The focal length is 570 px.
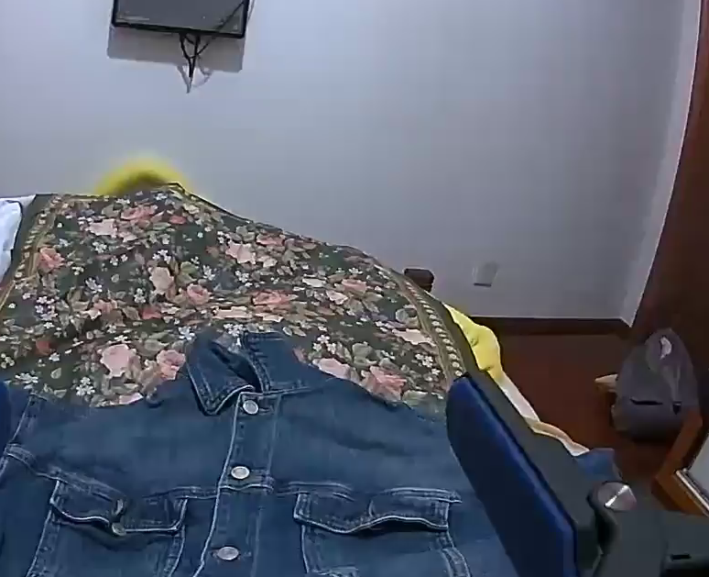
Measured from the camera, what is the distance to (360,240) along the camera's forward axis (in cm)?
199.2

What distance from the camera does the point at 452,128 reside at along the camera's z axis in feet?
6.293

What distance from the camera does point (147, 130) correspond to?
162.7 centimetres

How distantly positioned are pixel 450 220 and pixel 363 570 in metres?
1.828

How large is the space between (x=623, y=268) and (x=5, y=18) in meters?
2.687

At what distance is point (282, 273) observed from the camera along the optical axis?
974 mm

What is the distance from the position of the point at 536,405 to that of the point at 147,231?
145.3 centimetres

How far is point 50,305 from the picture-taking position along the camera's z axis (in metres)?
0.707

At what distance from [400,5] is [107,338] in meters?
1.495

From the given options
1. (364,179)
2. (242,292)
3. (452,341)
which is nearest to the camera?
(452,341)

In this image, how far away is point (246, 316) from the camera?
74.9 cm

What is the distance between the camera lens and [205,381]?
59.5cm

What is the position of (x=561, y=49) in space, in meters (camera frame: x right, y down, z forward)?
(0.831, -0.864, 1.914)

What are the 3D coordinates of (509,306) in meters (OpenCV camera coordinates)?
(0.658, 0.087, 2.314)

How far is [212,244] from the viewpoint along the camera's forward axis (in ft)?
3.241

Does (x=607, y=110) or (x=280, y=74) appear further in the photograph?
(x=607, y=110)

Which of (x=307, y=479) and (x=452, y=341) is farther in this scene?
(x=452, y=341)
